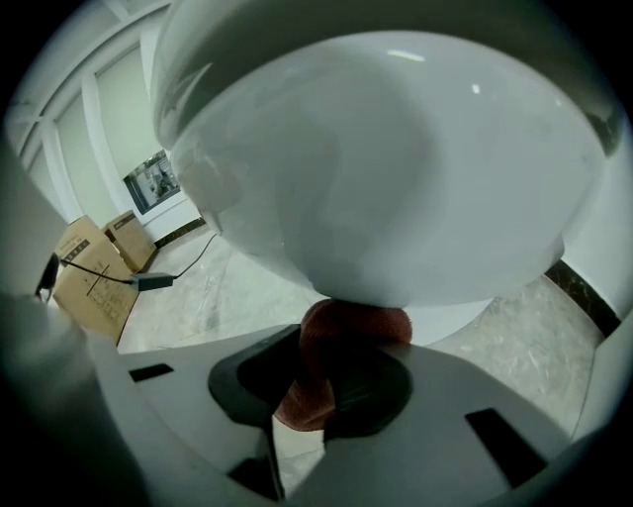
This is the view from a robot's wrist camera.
Q1. Please give distance of the spot at pixel (219,256) from the spot at pixel (422,344). Measure in centimeters.
A1. 97.8

Q2. Judging from the image, how far is the spot at pixel (433,342) from the spot at pixel (194,271), in centimeters?
A2. 109.3

Q3. The spot at pixel (422,344) or the spot at pixel (180,246): which one is nearer the camera?
A3. spot at pixel (422,344)

Q4. What's the difference between how far the spot at pixel (219,256) is and how far the spot at pixel (433,342) is from the camera, in centimeters?
A4. 52.4

Q5. What is the depth value of the spot at pixel (356,320), in centimeters?
A5. 8.6

Q6. The spot at pixel (356,320) is how far from the spot at pixel (195,271), in centimeters?
A6. 96.8

Q7. Could you estimate how far the spot at pixel (195,271) is from the camera, in centimeters?
A7. 72.8

